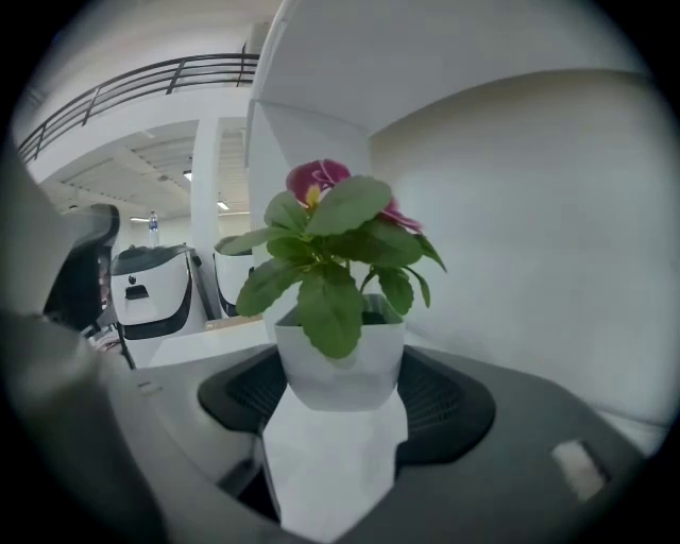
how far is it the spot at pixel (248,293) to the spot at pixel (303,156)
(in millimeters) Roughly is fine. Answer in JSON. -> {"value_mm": 251}
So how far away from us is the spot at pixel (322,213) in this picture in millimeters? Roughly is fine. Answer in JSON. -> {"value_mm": 65}
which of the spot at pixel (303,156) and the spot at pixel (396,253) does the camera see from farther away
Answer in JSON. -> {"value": "spot at pixel (303,156)"}
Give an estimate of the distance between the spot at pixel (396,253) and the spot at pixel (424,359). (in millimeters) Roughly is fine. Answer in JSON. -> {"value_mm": 51}
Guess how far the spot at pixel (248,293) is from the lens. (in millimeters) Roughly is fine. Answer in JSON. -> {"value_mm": 71}
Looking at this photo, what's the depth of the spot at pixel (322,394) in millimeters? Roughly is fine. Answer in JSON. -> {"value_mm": 74}
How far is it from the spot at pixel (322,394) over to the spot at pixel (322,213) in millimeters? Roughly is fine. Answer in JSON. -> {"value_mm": 93}
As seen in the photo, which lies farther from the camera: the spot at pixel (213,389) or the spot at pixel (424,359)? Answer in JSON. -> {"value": "spot at pixel (424,359)"}
